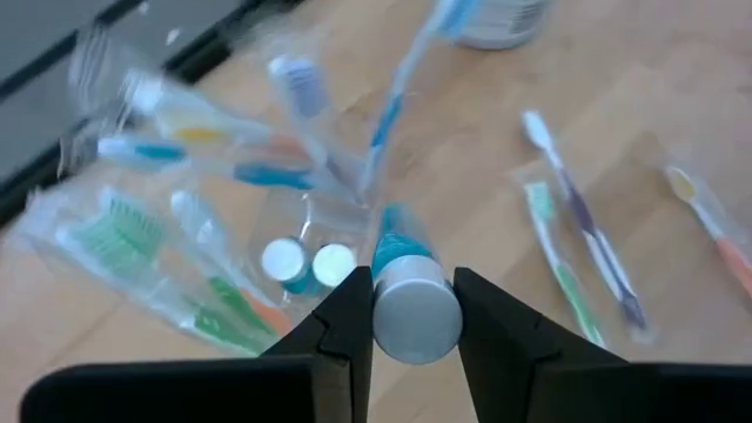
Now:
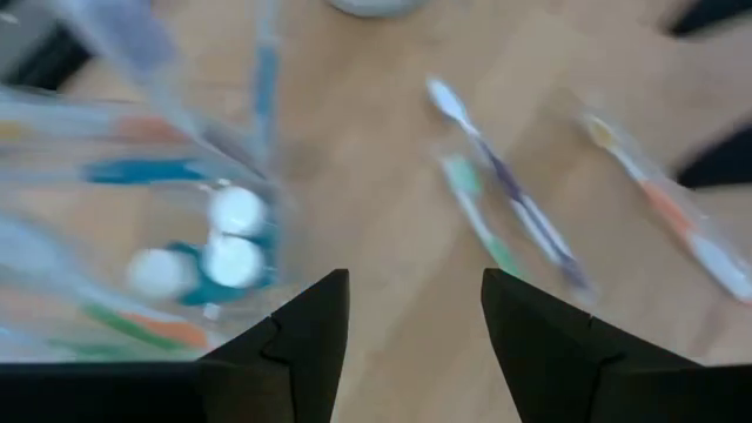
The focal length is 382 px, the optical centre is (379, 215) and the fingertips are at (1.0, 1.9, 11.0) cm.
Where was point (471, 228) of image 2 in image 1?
[541, 250]
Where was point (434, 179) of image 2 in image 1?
[514, 199]
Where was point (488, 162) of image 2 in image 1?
[567, 193]
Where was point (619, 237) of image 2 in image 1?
[686, 286]
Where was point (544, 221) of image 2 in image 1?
[613, 257]
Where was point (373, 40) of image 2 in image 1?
[486, 69]
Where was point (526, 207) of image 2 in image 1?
[598, 241]
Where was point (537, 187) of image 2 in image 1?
[612, 225]
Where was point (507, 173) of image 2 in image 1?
[584, 206]
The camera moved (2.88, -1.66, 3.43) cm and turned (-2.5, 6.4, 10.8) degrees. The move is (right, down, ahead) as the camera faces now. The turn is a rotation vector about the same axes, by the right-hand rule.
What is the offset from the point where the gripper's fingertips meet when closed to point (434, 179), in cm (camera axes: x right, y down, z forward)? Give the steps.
In image 1: (514, 199)
Lens distortion: small
Corrected for the turn = (514, 199) rotated by (2.5, -6.4, -10.8) degrees = (462, 163)
Shift in x = 462 - 434 = 28 px
Pixels from centre = 462 - 379 = 83 px
Depth = (focal length * move right - pixels from centre * move ahead) / shift = (382 * 2.88 - 83 * 3.43) / 28 = (1100.16 - 284.69) / 28 = 815.47 / 28 = 29.1 cm
Right of the camera = (x - centre x) * depth / focal length = (434 - 379) * 29.1 / 382 = 4.2 cm
Down from the camera = (y - centre y) * depth / focal length = (179 - 215) * 29.1 / 382 = -2.7 cm
Offset = (right, down, depth) - fingertips = (4.2, -2.7, 29.1) - (1.0, 1.9, 11.0) = (3.2, -4.6, 18.1) cm
Is that point where the fingertips would close? no
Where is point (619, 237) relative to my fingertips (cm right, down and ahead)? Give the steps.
In image 1: (686, 286)
Lens distortion: small
Corrected for the turn = (686, 286) rotated by (2.5, -6.4, -10.8) degrees = (626, 214)
Shift in y = 214 - 237 = -23 px
Pixels from centre = 214 - 215 = -1 px
Depth = (focal length * move down - pixels from centre * move ahead) / shift = (382 * (-1.66) - (-1) * 3.43) / (-23) = (-634.12 - (-3.43)) / (-23) = -630.69 / (-23) = 27.4 cm
Right of the camera ≈ 17.5 cm
Down from the camera ≈ 1.6 cm
Offset = (right, down, depth) - fingertips = (17.5, 1.6, 27.4) - (1.0, 1.9, 11.0) = (16.5, -0.3, 16.4) cm
Is that point where the fingertips would close? no
